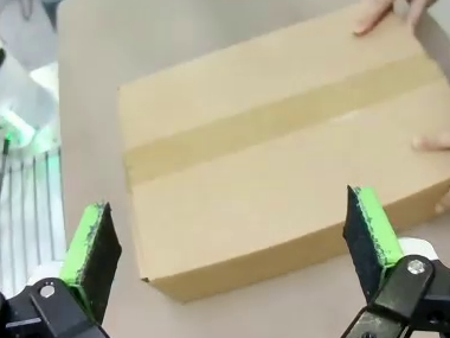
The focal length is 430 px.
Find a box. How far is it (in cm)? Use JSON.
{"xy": [248, 138], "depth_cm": 42.3}
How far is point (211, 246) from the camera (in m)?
0.367
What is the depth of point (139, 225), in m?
0.395
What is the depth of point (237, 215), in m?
0.378
